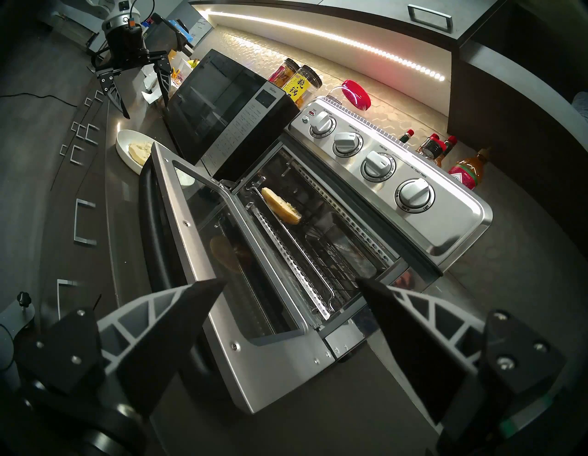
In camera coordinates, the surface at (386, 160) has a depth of 31 centimeters.
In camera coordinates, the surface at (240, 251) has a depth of 42 centimeters.
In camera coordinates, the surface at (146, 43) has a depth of 112 centimeters.
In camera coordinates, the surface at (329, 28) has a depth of 69 centimeters.
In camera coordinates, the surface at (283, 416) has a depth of 23 centimeters.
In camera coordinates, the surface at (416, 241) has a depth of 28 centimeters.
